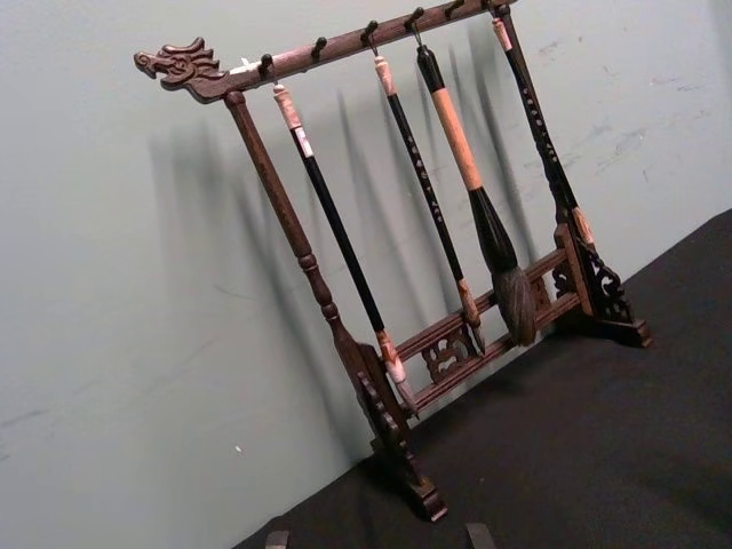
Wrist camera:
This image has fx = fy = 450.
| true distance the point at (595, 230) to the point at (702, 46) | 8.8 inches. |
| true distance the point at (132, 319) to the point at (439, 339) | 9.3 inches. |
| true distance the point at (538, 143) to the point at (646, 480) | 9.9 inches. |
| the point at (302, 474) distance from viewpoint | 16.2 inches. |
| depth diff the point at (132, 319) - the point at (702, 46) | -4.6 inches. |
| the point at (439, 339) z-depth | 13.2 inches. |
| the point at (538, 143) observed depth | 14.3 inches. |
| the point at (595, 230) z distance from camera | 18.3 inches. |
